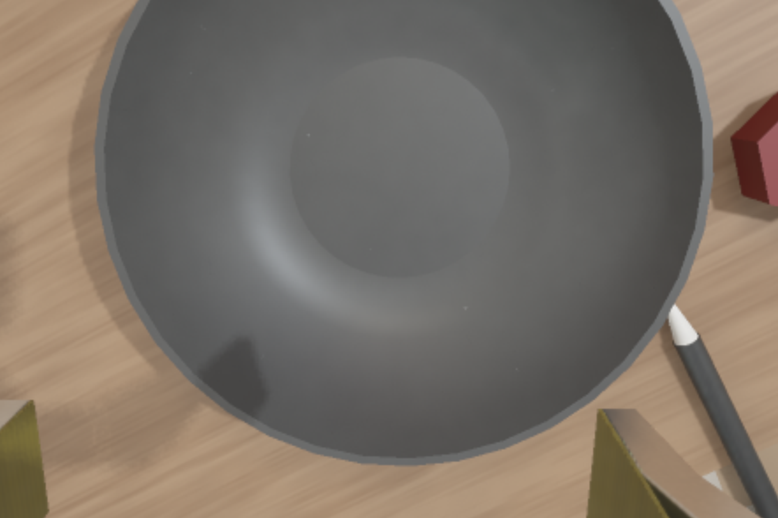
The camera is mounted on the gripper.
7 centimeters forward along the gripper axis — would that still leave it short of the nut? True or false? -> True
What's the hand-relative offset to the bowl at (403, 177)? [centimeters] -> Right 1.7 centimeters; up 1.7 centimeters; forward 16.4 centimeters
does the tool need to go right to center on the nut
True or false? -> True
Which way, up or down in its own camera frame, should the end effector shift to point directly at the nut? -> Up
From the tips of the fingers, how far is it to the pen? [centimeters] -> About 22.4 centimeters
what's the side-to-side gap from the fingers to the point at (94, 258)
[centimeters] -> Left 10.2 centimeters
